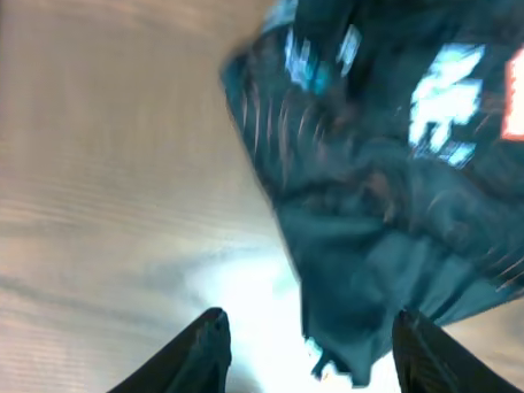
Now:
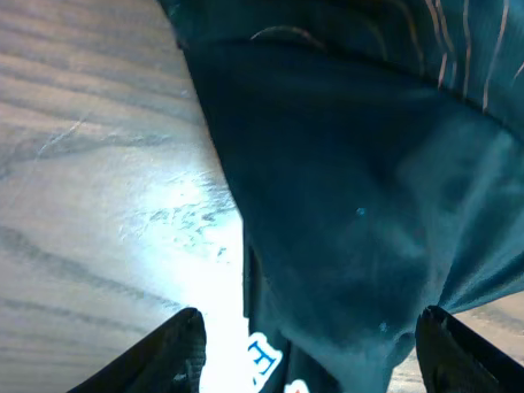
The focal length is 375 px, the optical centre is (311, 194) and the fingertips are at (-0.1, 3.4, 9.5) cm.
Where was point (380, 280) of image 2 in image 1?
[363, 312]
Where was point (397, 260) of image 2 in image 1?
[370, 302]
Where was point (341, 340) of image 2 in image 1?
[345, 341]
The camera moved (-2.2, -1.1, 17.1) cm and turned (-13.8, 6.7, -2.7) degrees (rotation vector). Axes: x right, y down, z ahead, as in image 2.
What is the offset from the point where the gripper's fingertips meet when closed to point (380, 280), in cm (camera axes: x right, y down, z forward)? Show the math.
Same point in image 1: (363, 312)
Lens distortion: small
Corrected for the turn = (363, 312) rotated by (13.8, -6.7, 2.7) degrees = (314, 219)
Parallax in x = 314 - 380 = -66 px
Pixels from centre = 314 - 311 = 3 px
Depth = (focal length * move right - pixels from centre * move ahead) / parallax = (375 * (-2.2) - 3 * 17.1) / (-66) = (-825 - 51.3) / (-66) = -876.3 / (-66) = 13.3 cm
Right of the camera = (x - centre x) * depth / focal length = (380 - 311) * 13.3 / 375 = 2.4 cm
Down from the camera = (y - centre y) * depth / focal length = (280 - 194) * 13.3 / 375 = 3.1 cm
From the fingertips = (right, down, depth) - fingertips = (2.4, 3.1, 13.3) - (-0.1, 3.4, 9.5) = (2.5, -0.3, 3.8) cm
Between the fingers? no
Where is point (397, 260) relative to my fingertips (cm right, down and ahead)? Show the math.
Same point in image 1: (370, 302)
Lens distortion: small
Corrected for the turn = (370, 302) rotated by (13.8, -6.7, 2.7) degrees = (321, 210)
Parallax in x = 321 - 397 = -76 px
Pixels from centre = 321 - 311 = 10 px
Depth = (focal length * move right - pixels from centre * move ahead) / parallax = (375 * (-2.2) - 10 * 17.1) / (-76) = (-825 - 171) / (-76) = -996 / (-76) = 13.1 cm
Right of the camera = (x - centre x) * depth / focal length = (397 - 311) * 13.1 / 375 = 3.0 cm
Down from the camera = (y - centre y) * depth / focal length = (260 - 194) * 13.1 / 375 = 2.3 cm
From the fingertips = (right, down, depth) - fingertips = (3.0, 2.3, 13.1) - (-0.1, 3.4, 9.5) = (3.1, -1.1, 3.6) cm
Between the fingers? no
